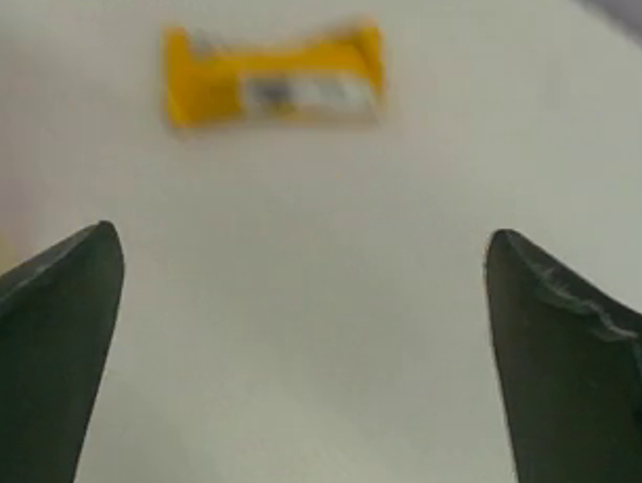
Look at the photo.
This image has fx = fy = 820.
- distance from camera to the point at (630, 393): 3.2 in
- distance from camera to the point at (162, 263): 17.3 in
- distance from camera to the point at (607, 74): 19.7 in
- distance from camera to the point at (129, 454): 16.2 in
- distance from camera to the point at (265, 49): 19.0 in
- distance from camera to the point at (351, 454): 16.5 in
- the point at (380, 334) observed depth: 17.3 in
